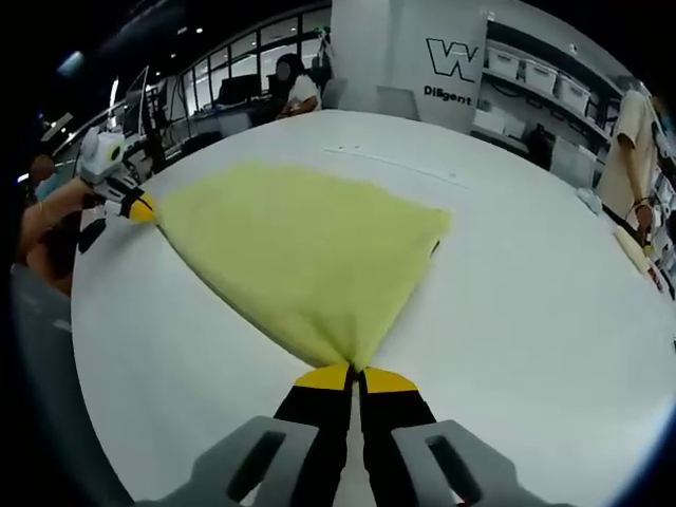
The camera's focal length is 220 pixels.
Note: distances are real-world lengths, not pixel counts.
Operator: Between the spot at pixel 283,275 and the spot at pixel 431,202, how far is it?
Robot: Approximately 20.9 cm.
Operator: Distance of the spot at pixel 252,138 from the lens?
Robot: It's roughly 52.4 cm from the lens.
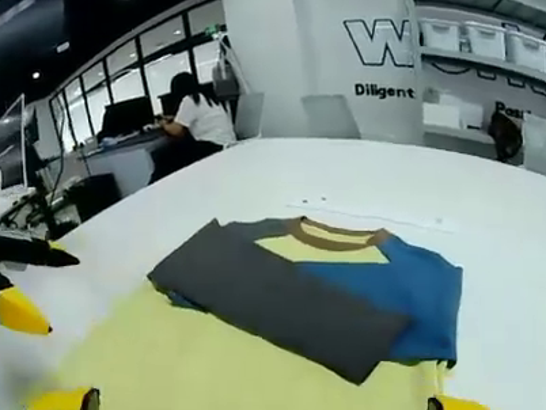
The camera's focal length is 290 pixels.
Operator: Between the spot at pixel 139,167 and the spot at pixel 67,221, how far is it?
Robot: Approximately 169.5 cm.
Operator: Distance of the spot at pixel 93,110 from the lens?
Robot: It's roughly 454.0 cm from the lens.
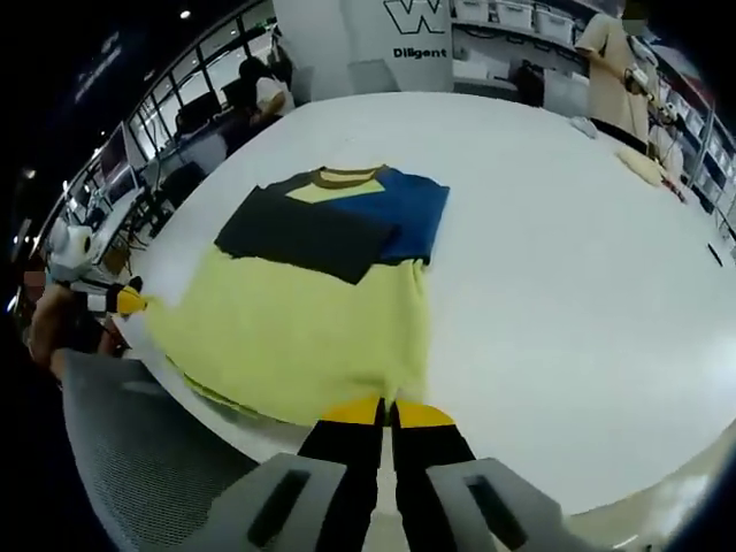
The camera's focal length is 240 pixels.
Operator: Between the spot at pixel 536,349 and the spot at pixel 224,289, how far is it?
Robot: Approximately 37.1 cm.
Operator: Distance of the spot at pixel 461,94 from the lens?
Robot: It's roughly 70.9 cm from the lens.
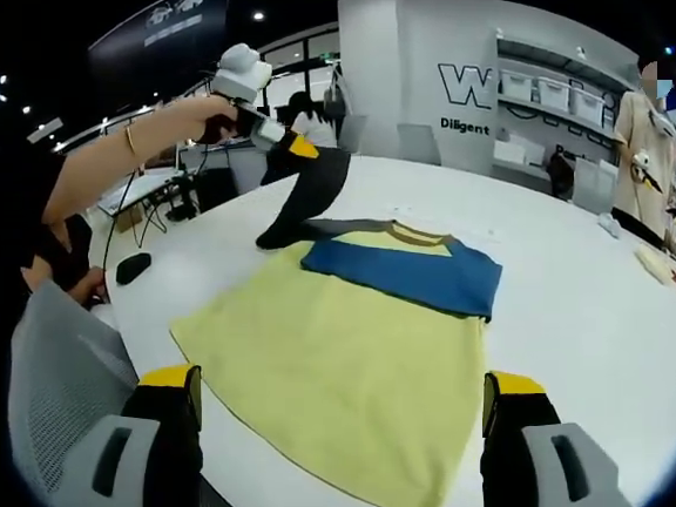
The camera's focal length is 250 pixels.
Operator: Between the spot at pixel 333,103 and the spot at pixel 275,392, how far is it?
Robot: Approximately 272.4 cm.
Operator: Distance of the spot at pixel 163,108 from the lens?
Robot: It's roughly 20.1 cm from the lens.
